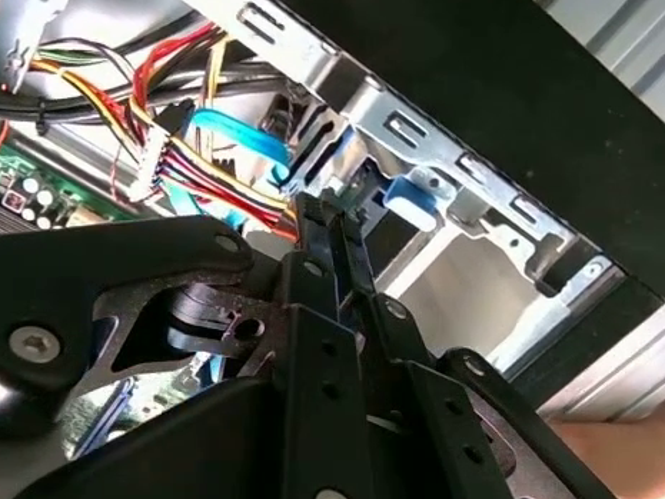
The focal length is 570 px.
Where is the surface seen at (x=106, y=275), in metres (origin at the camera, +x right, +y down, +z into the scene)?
(-0.036, 0.004, 0.086)

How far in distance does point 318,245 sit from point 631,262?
10.1 centimetres

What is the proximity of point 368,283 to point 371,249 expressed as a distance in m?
0.05

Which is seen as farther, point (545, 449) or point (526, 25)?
point (526, 25)

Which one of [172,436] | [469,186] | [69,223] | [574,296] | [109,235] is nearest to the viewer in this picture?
[172,436]

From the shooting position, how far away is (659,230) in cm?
17.3

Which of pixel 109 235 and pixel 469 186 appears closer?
pixel 109 235

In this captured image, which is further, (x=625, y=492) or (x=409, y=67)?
(x=625, y=492)

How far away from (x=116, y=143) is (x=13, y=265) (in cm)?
25.4

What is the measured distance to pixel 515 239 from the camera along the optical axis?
0.19 metres

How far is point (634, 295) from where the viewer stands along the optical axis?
0.18m

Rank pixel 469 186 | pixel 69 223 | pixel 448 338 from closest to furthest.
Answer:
pixel 469 186
pixel 448 338
pixel 69 223

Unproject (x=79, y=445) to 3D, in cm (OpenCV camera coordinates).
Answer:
(-18.6, 14.4, 39.5)

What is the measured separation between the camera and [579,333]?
0.19 metres

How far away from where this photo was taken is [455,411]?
0.10 m

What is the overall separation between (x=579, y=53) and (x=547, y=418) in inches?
14.62

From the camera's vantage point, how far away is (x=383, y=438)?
3.57 inches

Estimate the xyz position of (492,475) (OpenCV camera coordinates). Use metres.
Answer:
(0.023, 0.033, 0.083)

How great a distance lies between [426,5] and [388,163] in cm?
5.2

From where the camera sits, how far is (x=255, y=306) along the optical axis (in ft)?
0.37

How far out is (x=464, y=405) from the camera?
97 mm

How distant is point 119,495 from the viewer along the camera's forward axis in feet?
0.20

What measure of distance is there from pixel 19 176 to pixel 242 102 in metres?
0.13
